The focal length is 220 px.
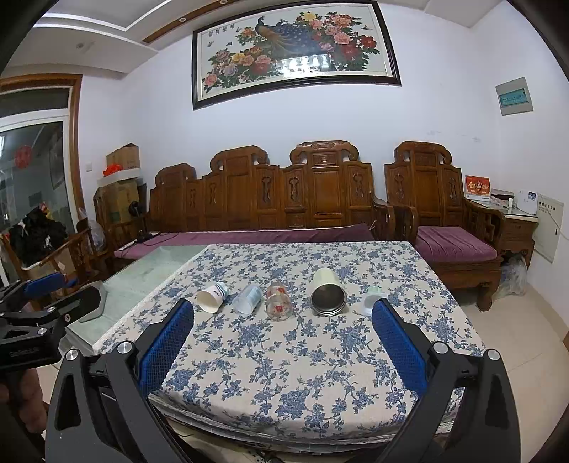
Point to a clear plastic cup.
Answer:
(248, 298)

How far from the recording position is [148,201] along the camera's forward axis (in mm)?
2050

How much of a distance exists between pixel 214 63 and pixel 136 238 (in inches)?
70.76

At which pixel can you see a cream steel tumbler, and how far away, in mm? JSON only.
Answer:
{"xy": [327, 292], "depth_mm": 532}

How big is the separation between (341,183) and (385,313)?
156.3 cm

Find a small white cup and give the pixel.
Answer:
(371, 298)

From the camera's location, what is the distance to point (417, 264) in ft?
2.27

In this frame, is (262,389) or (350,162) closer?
(262,389)

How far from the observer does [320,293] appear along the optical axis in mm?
528

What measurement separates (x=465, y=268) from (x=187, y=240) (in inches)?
74.73

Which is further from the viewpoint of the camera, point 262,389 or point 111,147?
point 111,147

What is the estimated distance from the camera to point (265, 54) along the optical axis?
4.455 ft

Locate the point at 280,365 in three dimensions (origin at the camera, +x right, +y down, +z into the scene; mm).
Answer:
(-6, 247, 382)

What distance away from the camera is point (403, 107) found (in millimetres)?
1292

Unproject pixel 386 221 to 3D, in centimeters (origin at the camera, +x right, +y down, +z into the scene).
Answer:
(52.4, -9.3, 102.5)

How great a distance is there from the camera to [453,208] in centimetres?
131.6

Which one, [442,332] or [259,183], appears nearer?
[442,332]

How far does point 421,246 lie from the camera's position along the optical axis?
3.293ft

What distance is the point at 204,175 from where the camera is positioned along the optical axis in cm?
183.0

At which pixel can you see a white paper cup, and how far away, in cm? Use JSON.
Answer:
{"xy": [212, 298], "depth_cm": 54.9}

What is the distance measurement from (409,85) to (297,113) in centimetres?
98.4
